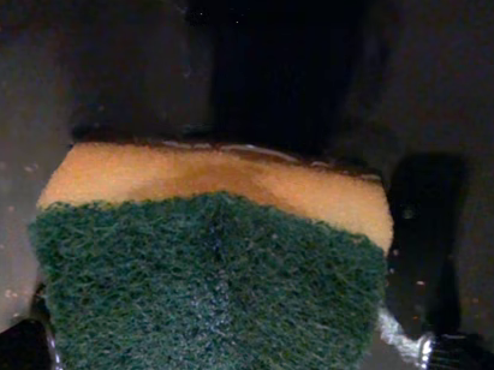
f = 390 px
* **finger alignment to the green scouring sponge located at (210,254) (cm):** 0.3 to the left; 3.3 up
